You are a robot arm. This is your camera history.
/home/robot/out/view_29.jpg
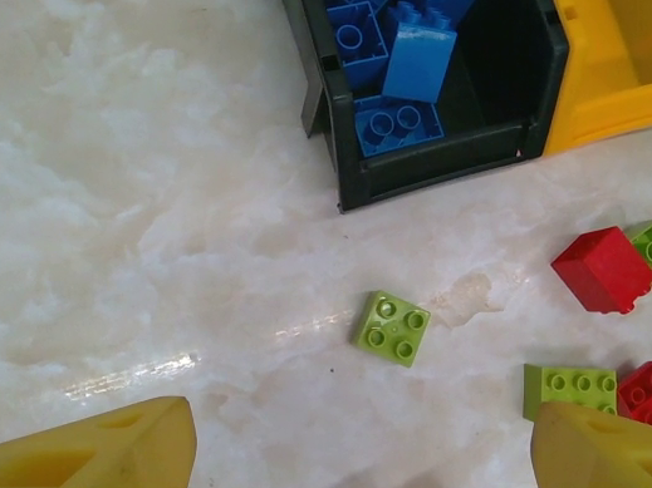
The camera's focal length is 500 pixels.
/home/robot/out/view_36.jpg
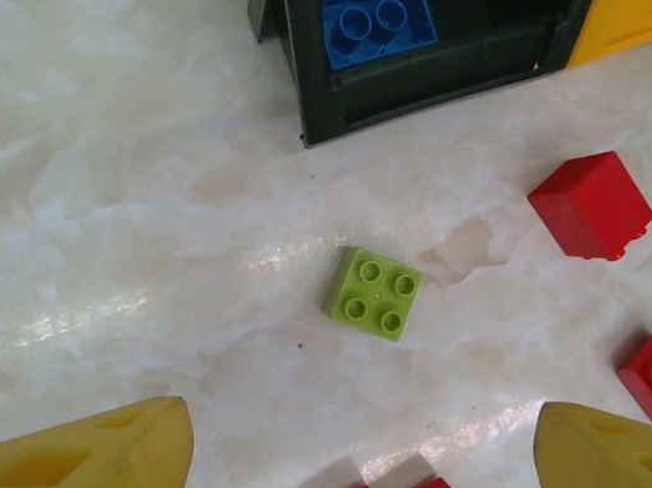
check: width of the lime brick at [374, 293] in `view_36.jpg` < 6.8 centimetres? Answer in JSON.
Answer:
{"result": true}
